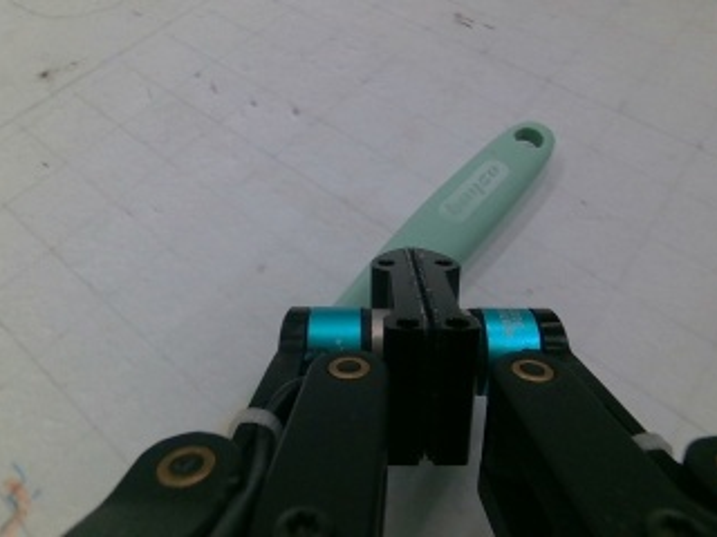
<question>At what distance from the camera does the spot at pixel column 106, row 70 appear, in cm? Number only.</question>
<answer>16.6</answer>
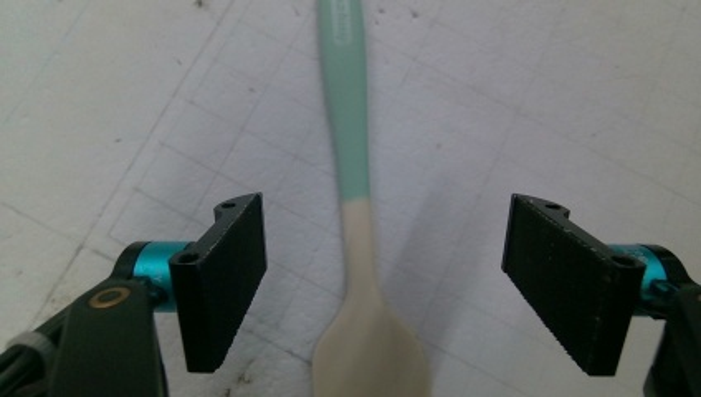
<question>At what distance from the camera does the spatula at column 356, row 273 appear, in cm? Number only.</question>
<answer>13.4</answer>
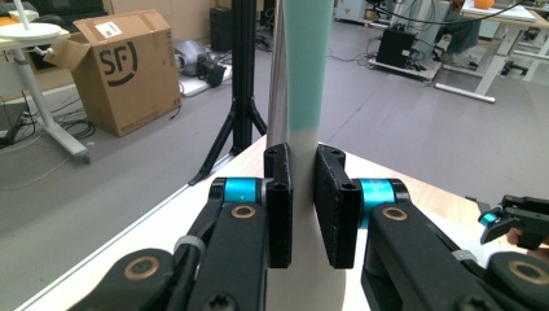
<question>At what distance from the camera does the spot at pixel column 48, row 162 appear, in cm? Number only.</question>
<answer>143.0</answer>
